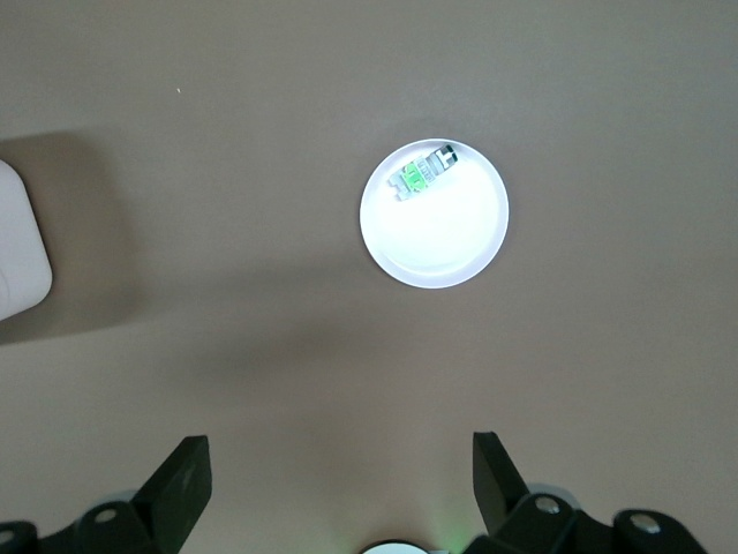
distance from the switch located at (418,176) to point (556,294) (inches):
9.7
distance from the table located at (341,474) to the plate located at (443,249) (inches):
14.3
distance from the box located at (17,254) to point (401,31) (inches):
20.8
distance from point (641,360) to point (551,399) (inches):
5.3
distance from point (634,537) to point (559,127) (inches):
21.6
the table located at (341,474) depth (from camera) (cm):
65.6
